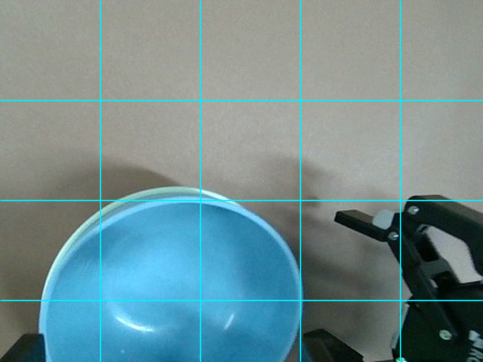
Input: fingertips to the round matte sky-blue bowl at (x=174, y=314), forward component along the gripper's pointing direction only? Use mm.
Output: 102 mm
